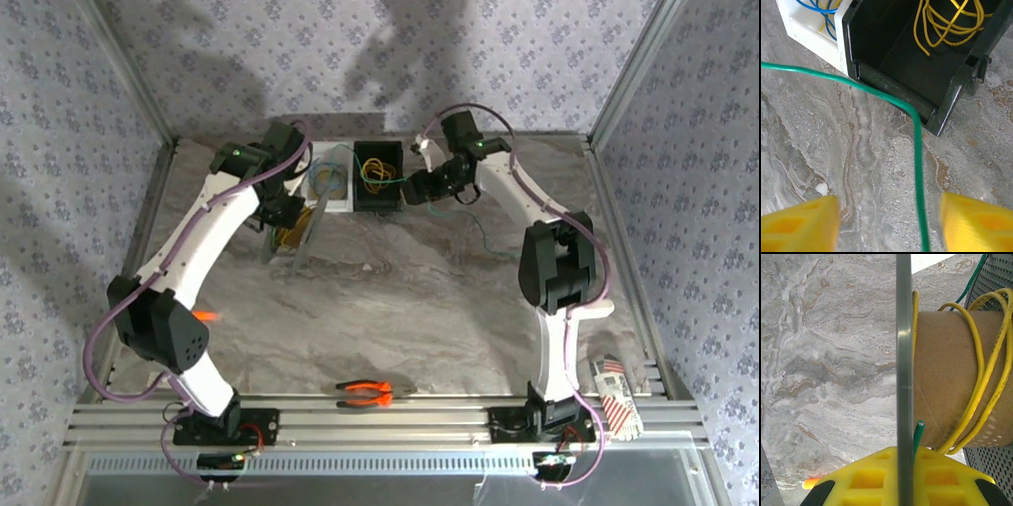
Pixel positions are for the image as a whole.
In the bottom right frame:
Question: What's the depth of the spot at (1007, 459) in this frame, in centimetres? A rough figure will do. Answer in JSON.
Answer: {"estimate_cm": 11}

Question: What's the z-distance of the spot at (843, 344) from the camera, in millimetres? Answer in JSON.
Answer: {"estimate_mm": 323}

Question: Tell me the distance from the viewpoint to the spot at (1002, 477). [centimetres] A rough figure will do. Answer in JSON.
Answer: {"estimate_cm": 12}

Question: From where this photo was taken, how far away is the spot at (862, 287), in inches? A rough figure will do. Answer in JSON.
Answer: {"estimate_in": 12}

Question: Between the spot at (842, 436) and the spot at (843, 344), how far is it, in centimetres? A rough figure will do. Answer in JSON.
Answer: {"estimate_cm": 15}

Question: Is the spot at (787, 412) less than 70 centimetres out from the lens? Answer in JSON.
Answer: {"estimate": true}

